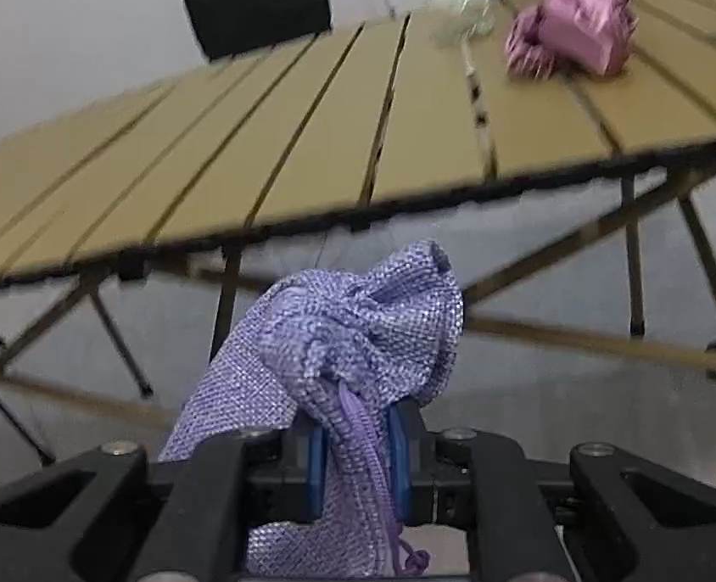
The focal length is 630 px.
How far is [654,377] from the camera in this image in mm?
784

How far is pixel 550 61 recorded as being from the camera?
0.366m

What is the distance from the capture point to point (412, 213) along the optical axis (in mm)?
283

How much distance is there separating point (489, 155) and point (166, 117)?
15.75 inches

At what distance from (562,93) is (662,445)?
526 mm

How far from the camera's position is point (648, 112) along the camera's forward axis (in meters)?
0.288

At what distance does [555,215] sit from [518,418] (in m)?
0.547

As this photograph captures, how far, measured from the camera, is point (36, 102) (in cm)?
210.6

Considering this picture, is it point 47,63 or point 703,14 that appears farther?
point 47,63

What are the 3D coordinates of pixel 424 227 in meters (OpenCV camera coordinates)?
(0.139, -0.131, 1.310)

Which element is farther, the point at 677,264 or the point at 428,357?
the point at 677,264

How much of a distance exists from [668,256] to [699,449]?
42.9 centimetres

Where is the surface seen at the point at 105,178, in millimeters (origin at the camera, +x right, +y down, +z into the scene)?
(-197, -86, 458)

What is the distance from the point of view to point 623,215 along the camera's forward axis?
0.341m

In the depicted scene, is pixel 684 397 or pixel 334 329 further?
pixel 684 397

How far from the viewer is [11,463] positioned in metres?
0.993

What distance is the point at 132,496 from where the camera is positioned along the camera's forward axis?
0.266 ft

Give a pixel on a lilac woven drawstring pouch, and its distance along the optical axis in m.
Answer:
[347,340], 0.130 m
